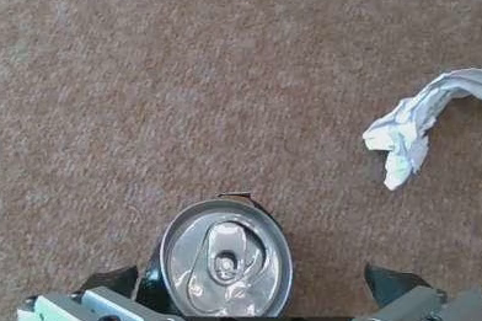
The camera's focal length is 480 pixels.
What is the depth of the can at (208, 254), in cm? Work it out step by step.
Physical size: about 5.3 cm
Endpoints: (158, 254), (290, 254)
Apparent size = 290 - 158 = 132 px
Distance = focal length * physical size / apparent size = 480 * 5.3 / 132 = 19.3 cm
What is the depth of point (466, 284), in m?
0.220
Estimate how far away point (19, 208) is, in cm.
24.7
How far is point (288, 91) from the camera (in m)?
0.260
